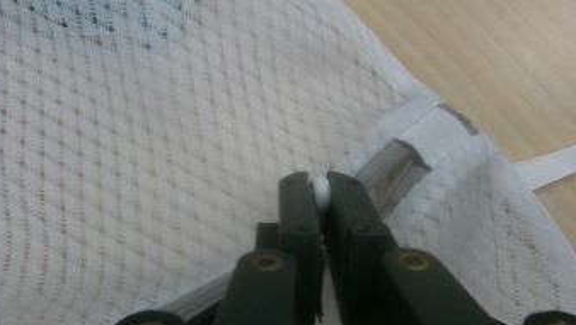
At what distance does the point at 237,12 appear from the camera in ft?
0.453

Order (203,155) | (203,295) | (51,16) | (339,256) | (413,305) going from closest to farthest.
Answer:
(413,305)
(339,256)
(203,295)
(203,155)
(51,16)

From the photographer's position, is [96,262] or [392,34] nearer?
[96,262]

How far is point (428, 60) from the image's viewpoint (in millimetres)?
155

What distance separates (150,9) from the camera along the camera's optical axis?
0.140 m

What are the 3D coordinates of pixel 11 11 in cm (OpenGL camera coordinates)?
(-10.5, 5.8, -14.0)

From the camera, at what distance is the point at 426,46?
0.157m

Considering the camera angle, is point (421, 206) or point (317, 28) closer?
point (421, 206)

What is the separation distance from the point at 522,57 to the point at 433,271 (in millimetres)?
136

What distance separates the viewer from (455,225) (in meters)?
0.114

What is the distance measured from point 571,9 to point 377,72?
105mm

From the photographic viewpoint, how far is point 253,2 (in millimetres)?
139

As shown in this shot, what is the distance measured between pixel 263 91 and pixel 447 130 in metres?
0.062

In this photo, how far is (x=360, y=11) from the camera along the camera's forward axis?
0.523ft

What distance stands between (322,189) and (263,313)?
0.142 feet

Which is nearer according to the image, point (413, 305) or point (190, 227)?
point (413, 305)

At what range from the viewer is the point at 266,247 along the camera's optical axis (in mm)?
77

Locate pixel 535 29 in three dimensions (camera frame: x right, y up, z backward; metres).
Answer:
(0.108, 0.058, -0.163)

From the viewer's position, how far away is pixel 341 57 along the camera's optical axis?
13.7cm

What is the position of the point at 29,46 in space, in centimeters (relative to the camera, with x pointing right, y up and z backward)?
(-9.5, 4.3, -13.6)

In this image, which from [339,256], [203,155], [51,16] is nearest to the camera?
[339,256]

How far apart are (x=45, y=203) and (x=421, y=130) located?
11.7 cm

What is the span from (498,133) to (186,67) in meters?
0.121
